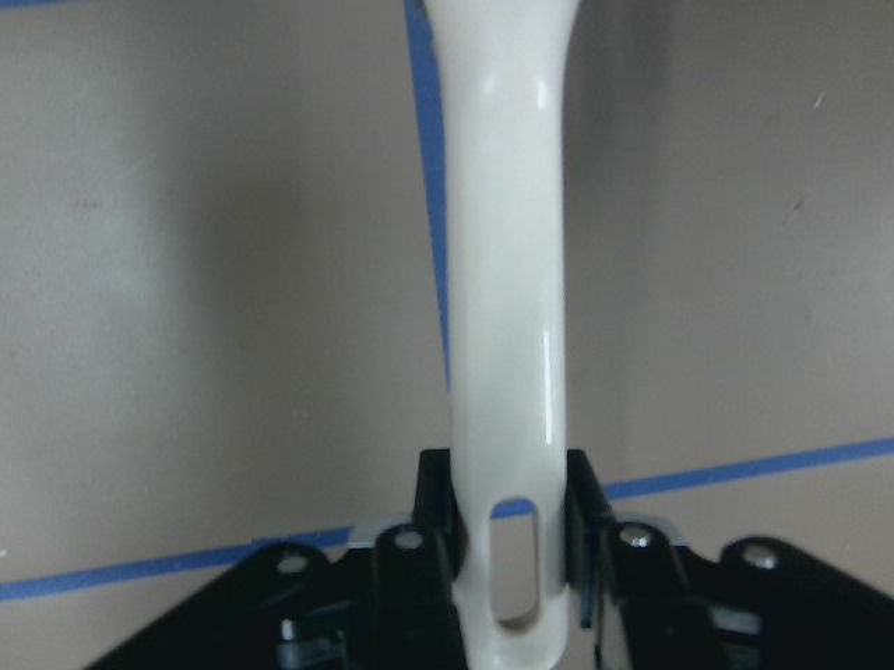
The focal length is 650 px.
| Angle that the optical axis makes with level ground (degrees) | 69 |
